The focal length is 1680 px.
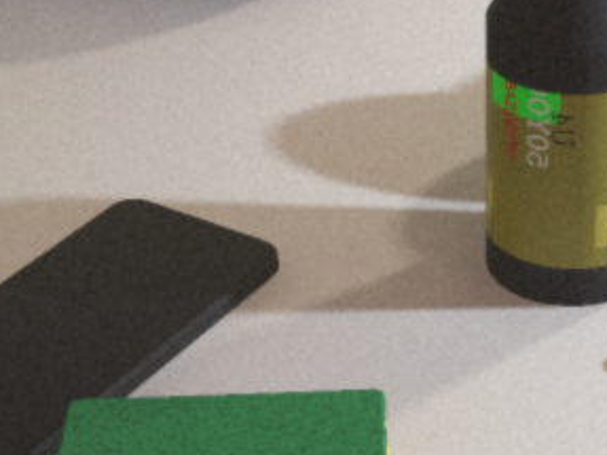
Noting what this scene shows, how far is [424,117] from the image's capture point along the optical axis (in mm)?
658

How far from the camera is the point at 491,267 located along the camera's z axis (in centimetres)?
56.1

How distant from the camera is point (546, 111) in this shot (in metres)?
0.509

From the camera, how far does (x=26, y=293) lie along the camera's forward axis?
0.557 m

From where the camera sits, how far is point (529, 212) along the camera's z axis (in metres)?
0.532

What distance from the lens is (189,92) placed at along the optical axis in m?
0.688

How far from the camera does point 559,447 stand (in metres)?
0.486
